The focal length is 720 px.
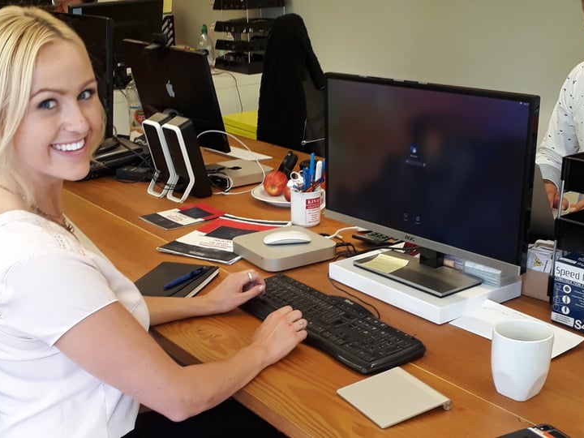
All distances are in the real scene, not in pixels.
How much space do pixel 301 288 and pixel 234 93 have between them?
9.50 ft

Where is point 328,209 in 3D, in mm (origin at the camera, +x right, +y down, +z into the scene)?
(87, -23, 1744)

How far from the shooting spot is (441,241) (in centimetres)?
150

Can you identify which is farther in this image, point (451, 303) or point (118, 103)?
point (118, 103)

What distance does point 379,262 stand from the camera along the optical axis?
165 centimetres

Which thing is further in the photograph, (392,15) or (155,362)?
(392,15)

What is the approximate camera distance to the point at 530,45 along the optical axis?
10.9 ft

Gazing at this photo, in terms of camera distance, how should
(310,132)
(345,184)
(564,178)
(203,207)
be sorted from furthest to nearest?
(310,132) → (203,207) → (345,184) → (564,178)

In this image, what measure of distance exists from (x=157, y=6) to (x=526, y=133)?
2.43m

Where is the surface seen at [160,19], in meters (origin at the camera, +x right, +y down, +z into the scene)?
(-0.62, -0.94, 3.35)

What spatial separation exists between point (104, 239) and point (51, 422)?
0.83 metres

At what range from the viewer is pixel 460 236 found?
1466mm

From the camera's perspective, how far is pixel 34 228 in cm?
118

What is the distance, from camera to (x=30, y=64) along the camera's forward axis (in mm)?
1171

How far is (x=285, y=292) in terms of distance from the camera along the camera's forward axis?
1.57 m

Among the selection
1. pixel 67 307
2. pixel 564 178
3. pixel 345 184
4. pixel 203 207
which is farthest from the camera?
pixel 203 207

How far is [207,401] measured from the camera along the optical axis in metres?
1.21

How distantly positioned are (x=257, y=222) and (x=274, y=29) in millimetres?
1442

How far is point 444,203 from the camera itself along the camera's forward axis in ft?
4.82

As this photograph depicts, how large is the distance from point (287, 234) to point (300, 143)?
1.59 m

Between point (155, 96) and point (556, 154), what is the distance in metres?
1.51

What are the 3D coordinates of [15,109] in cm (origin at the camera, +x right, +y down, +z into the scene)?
(-46, -18, 117)

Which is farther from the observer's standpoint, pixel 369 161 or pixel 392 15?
pixel 392 15
